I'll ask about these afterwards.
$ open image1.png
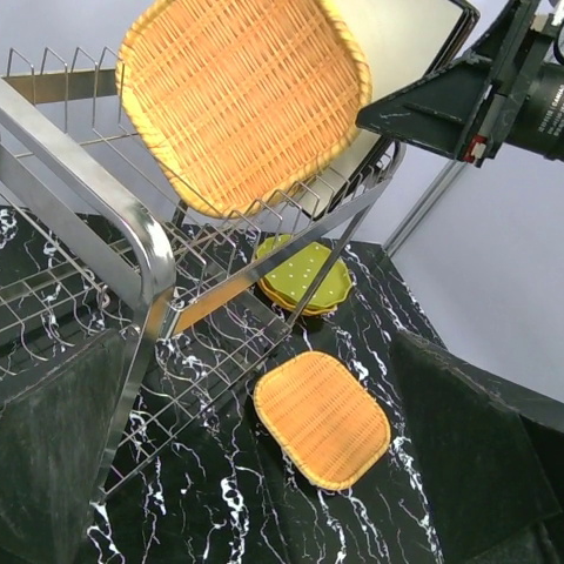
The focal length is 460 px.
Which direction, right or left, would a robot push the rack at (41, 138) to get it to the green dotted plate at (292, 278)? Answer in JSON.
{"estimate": "right"}
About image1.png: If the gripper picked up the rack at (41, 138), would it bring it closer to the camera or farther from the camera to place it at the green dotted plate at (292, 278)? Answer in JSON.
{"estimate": "farther"}
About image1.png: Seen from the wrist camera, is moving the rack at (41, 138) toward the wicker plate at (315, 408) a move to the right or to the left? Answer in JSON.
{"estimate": "right"}
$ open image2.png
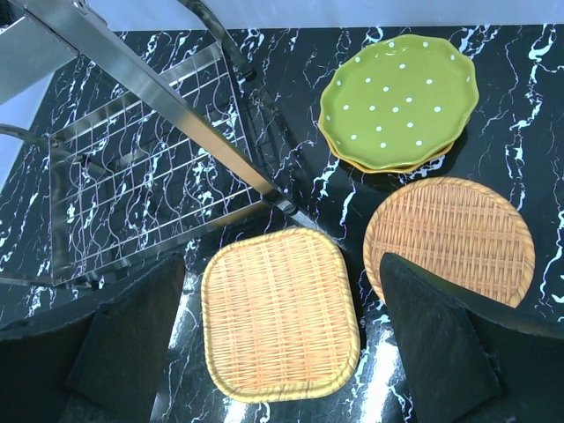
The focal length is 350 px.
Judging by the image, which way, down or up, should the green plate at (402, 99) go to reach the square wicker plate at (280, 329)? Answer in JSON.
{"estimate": "down"}
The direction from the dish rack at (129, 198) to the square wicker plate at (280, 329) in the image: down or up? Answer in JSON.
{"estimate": "down"}
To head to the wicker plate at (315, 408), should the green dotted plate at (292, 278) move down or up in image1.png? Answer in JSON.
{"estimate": "down"}
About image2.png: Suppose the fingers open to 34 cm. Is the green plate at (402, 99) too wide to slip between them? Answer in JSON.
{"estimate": false}
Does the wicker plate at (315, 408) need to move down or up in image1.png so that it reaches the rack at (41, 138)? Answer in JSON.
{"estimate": "up"}
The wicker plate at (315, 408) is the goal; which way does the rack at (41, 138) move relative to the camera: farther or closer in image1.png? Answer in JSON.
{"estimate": "farther"}
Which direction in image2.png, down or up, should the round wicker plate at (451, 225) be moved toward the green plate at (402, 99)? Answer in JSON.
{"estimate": "up"}
